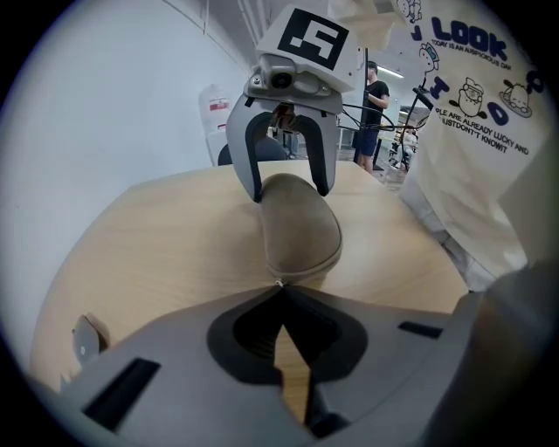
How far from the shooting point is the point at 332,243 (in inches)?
4.89

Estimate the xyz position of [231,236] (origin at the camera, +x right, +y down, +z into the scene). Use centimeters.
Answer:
(-6.9, 1.7, 17.8)

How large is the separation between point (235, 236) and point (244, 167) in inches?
3.72

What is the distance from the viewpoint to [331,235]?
0.13 metres

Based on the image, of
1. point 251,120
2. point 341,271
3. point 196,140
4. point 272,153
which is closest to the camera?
point 251,120

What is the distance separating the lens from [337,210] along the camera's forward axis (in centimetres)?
21.1

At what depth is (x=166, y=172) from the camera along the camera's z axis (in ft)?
2.18

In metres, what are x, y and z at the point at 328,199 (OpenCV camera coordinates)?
(0.092, -0.046, 0.236)

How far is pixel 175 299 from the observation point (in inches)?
4.30

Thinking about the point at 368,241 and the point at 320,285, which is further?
the point at 368,241

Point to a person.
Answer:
(373, 114)

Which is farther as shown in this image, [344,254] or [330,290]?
[344,254]

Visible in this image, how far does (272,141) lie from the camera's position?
70.3 cm

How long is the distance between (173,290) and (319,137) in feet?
0.79

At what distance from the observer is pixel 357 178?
1.011 ft

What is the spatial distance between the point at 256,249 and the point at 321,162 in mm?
130

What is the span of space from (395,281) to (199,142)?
1.44 metres

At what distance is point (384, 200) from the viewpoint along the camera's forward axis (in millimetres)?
234
